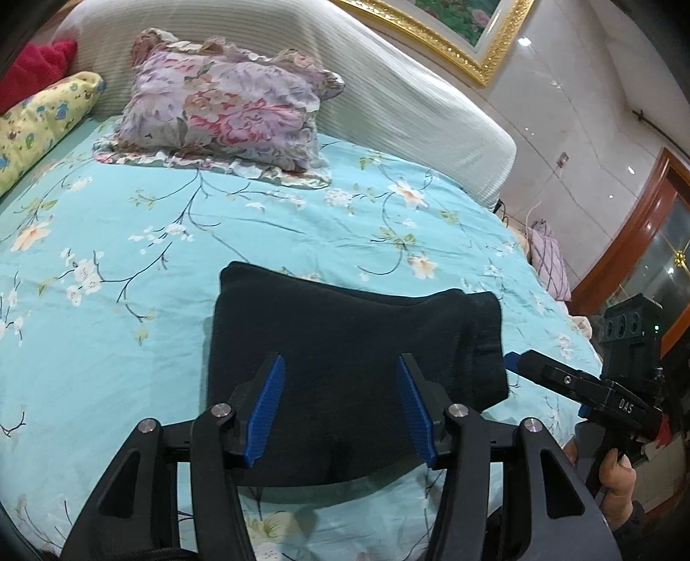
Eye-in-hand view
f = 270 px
Estimate depth: the surface at 252,291.
A) 0.191 metres
B) 0.467 metres
C) 0.299 metres
Answer: A)
Check whether the distance from the camera to the surface at 478,116 exceeds 1 metre.
A) Yes
B) No
Answer: B)
How far away does the surface at 193,93 sit from the point where this was shot?
A) 0.206 metres
B) 0.316 metres
C) 0.485 metres
Answer: B)
Is the surface at 431,310 nearer to the point the photo was taken from than the surface at 484,142?
A) Yes
B) No
Answer: A)
Give me the depth of the surface at 250,143.
A) 0.399 metres
B) 0.787 metres
Answer: A)
Along the viewing direction, how far away is the surface at 250,339?
A) 0.171 metres
B) 0.538 metres
C) 0.096 metres
D) 0.303 metres
Answer: A)
Estimate the true distance between the surface at 431,310 and the surface at 250,339.
A) 0.070 metres
B) 0.149 metres
Answer: B)
